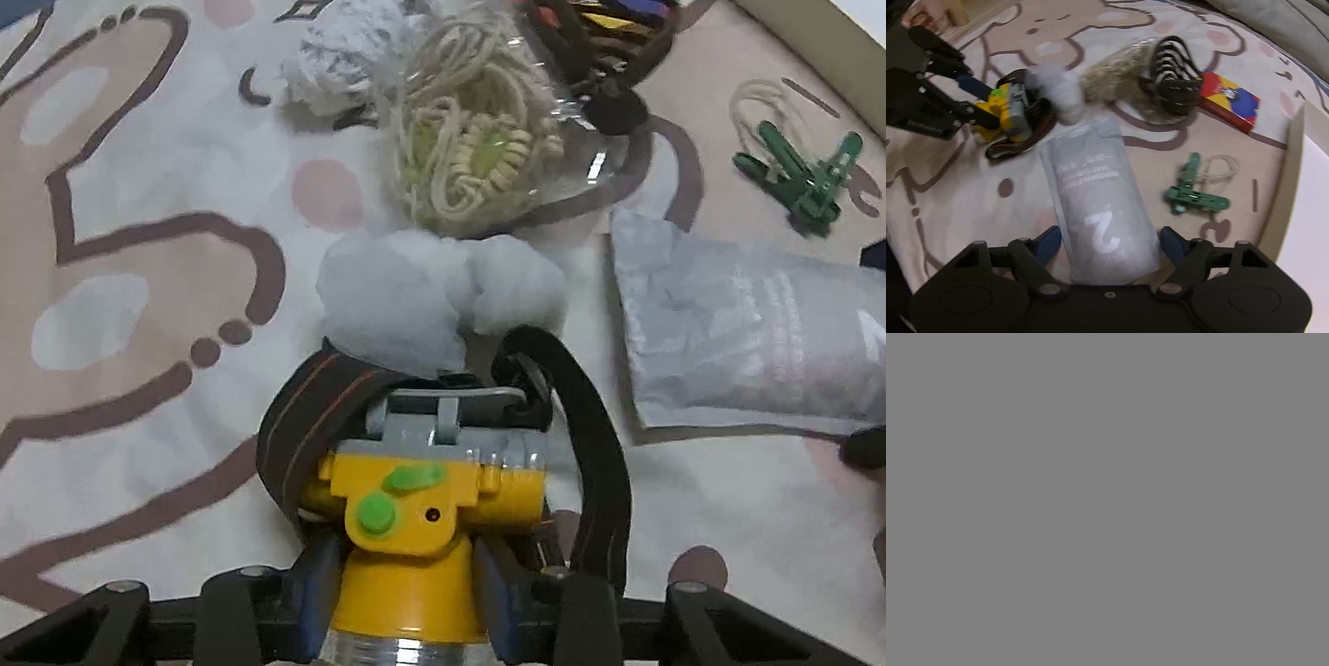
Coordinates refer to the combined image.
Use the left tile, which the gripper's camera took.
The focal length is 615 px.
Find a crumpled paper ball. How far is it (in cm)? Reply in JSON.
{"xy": [354, 42], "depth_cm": 23.5}
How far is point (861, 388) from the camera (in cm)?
17.3
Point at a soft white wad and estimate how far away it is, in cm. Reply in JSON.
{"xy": [435, 297], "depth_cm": 18.0}
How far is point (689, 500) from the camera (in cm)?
18.2
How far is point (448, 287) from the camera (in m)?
0.18
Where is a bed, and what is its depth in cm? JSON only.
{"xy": [0, 265], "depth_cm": 25.3}
